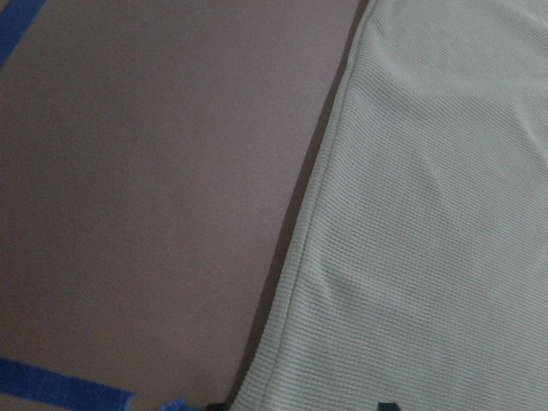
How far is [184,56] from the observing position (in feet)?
0.559

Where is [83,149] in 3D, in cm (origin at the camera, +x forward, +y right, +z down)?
(14.8, -7.1, -2.2)

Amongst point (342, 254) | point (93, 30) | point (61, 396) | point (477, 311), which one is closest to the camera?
point (61, 396)

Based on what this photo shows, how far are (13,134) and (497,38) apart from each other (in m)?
0.274

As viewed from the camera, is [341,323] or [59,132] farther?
[341,323]

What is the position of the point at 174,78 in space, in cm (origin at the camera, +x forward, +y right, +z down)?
(16.7, -4.2, -5.4)

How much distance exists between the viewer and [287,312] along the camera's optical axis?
0.166 m

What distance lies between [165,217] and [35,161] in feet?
0.162

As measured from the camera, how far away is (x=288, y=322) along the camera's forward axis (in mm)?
166

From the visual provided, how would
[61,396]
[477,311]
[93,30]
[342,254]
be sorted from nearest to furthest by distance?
[61,396] → [93,30] → [342,254] → [477,311]

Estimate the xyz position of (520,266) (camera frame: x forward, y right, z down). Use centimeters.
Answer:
(22.6, 14.0, 3.3)

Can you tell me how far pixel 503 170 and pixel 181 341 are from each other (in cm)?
20.2

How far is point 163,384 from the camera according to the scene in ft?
0.477

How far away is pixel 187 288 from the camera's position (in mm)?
154

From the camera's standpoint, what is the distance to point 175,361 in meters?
0.148

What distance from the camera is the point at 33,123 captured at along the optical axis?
0.470 feet

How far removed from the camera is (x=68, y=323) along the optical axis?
0.449 feet

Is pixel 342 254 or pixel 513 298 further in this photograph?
pixel 513 298

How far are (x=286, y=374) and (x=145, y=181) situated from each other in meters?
0.096

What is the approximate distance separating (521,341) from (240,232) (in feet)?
0.555

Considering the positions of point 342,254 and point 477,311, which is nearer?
point 342,254

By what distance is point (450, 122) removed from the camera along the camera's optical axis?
22.5cm

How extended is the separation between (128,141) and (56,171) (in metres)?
0.028
